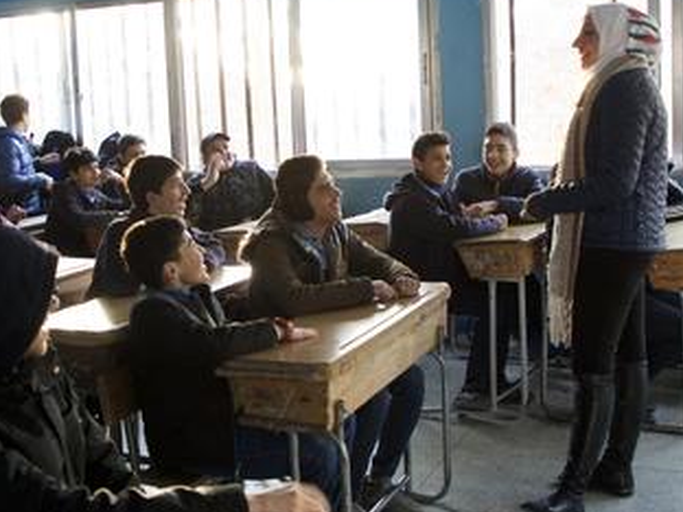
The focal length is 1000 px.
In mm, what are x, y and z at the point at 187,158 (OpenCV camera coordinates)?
(-1017, -642, 6528)

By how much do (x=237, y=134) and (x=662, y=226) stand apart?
12.6 ft

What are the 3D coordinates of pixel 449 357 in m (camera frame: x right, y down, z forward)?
(0.56, 0.52, 5.23)

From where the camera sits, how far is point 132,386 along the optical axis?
257cm

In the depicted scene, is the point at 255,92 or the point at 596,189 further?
the point at 255,92

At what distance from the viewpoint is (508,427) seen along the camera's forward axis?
4.08 meters

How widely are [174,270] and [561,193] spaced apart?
1185 millimetres

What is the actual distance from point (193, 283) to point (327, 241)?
2.10 feet

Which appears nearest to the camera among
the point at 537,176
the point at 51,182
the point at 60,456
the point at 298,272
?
the point at 60,456

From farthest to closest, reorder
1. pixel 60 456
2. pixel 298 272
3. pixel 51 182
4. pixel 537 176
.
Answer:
pixel 51 182, pixel 537 176, pixel 298 272, pixel 60 456

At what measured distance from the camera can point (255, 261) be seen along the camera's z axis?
9.36 ft

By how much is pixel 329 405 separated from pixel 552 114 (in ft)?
12.0

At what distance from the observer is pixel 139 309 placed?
7.76ft

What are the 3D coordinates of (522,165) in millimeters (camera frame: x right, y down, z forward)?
(964, -489, 5425)

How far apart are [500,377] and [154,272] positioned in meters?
2.43

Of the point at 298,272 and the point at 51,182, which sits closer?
the point at 298,272

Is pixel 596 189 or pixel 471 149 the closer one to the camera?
pixel 596 189

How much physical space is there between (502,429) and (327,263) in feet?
4.65

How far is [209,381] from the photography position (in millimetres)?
2373

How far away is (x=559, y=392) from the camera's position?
4552 millimetres

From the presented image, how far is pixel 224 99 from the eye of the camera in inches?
252

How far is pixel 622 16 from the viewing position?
9.59ft

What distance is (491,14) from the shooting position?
5470 mm
